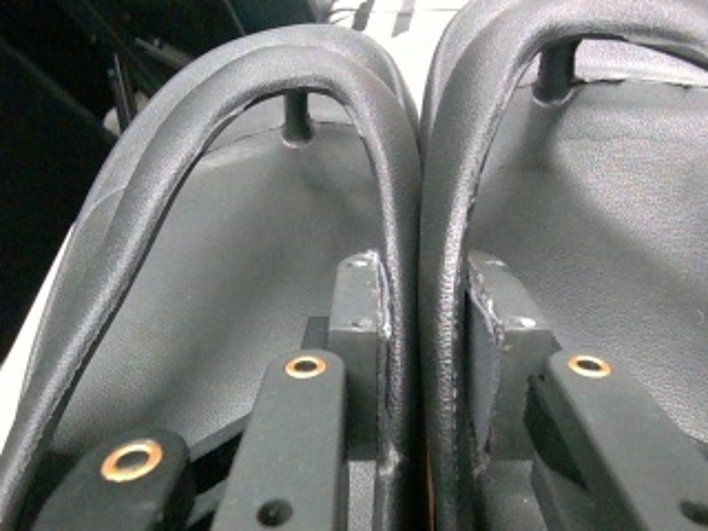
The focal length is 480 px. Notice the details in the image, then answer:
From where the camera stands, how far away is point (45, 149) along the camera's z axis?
1044 millimetres

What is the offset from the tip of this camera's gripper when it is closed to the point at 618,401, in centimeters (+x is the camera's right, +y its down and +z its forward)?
(2.0, 1.1, -5.1)

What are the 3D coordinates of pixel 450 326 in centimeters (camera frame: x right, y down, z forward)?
(1.8, 1.1, 8.9)

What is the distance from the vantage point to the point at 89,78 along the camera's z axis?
115.4 cm

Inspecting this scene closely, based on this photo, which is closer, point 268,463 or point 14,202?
point 268,463

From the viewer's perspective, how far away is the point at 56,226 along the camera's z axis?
3.627 ft

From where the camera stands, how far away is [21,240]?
105.0 cm

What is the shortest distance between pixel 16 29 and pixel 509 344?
1.239 m

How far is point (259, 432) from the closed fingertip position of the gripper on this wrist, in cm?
6.0

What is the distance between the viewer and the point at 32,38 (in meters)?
1.015

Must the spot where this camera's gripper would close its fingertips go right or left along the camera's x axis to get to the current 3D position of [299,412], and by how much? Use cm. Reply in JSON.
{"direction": "left", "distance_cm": 2.2}

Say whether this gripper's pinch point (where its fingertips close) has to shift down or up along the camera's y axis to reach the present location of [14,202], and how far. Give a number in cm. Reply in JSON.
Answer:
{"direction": "up", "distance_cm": 13.6}

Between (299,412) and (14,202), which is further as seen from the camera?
(14,202)

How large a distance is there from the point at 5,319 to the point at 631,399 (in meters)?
1.290

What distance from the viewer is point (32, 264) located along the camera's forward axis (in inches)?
42.73

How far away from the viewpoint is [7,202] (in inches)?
39.61

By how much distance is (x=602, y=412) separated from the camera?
6.0 cm

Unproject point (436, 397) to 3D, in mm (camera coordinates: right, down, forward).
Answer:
(15, 24, 88)

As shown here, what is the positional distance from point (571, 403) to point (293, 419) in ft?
0.120

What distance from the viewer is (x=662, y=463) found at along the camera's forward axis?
0.052 metres

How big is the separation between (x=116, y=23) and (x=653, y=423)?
128.4 cm

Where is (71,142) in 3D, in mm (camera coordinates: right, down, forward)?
(-623, -272, 1092)

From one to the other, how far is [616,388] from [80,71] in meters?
1.337

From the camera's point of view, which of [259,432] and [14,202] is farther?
[14,202]
